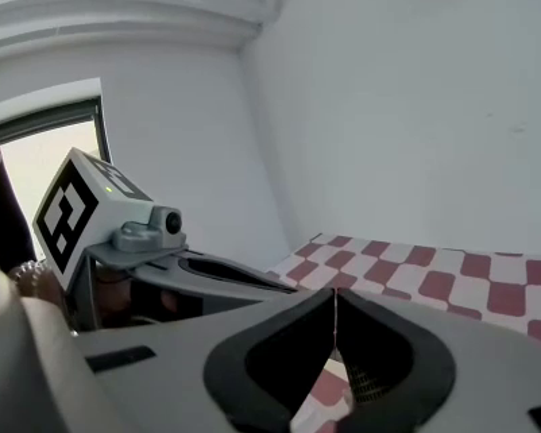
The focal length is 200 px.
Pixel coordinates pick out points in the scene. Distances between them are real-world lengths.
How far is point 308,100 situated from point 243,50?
0.824m

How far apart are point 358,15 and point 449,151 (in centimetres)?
85.5

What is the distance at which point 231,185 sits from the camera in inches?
60.61

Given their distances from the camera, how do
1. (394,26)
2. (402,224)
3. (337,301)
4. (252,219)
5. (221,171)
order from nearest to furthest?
(337,301) → (394,26) → (402,224) → (221,171) → (252,219)

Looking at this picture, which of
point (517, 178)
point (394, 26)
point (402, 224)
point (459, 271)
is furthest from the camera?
point (402, 224)

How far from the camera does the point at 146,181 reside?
118.9 cm

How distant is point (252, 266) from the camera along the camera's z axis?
5.534ft

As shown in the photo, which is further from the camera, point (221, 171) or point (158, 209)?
point (221, 171)

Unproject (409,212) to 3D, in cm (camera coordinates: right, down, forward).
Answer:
(73.6, -0.3, 92.5)

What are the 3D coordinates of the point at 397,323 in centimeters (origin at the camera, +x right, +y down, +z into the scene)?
(4.2, 4.0, 6.0)

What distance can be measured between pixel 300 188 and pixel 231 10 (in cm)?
131.4

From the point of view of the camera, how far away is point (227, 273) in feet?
0.562

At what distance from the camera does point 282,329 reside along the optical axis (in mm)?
72

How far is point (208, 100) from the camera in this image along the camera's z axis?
1361 millimetres

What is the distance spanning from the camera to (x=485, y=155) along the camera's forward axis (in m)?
0.529

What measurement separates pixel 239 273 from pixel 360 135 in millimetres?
1055

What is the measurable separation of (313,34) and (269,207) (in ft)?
4.333

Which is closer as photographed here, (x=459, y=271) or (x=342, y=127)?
(x=459, y=271)

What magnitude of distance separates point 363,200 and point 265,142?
0.921 meters

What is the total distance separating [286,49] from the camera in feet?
3.564

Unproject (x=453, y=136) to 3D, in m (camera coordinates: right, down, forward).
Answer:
(0.789, -0.340, 0.606)

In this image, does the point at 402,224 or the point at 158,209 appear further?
the point at 402,224

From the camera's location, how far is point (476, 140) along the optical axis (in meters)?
0.534
